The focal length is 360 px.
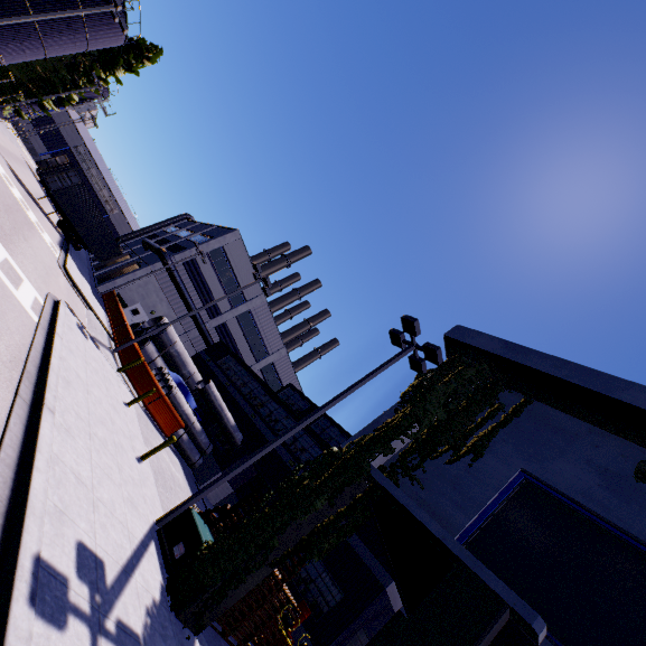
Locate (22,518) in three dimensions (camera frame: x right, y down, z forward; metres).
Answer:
(-3.79, 2.48, 4.55)

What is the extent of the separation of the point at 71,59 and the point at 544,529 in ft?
175

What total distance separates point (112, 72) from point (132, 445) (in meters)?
45.5

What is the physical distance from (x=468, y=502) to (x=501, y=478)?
1.00 m

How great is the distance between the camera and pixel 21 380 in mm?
7456

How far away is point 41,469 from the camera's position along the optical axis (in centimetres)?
559

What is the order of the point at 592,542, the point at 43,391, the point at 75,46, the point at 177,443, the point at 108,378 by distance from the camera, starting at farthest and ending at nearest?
the point at 75,46, the point at 177,443, the point at 108,378, the point at 43,391, the point at 592,542

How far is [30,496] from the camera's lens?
4.91 meters

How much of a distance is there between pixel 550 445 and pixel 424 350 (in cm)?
495

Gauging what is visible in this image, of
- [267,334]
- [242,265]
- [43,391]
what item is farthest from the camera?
[267,334]

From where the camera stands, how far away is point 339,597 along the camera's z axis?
15.1 meters

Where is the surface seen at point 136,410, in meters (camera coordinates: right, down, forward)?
(-8.96, 4.22, 17.33)

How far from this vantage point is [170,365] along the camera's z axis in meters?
28.1

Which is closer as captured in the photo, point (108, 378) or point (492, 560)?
point (492, 560)

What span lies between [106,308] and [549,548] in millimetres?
32677

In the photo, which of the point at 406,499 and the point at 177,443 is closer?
the point at 406,499

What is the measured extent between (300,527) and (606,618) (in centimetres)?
591

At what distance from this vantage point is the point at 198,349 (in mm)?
41637

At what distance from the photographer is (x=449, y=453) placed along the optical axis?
9.15m

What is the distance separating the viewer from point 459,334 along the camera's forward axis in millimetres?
11544

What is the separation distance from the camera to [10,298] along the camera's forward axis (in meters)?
9.96

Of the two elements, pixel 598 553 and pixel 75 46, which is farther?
pixel 75 46

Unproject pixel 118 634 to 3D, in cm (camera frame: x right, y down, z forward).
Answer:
(-287, 437, 498)
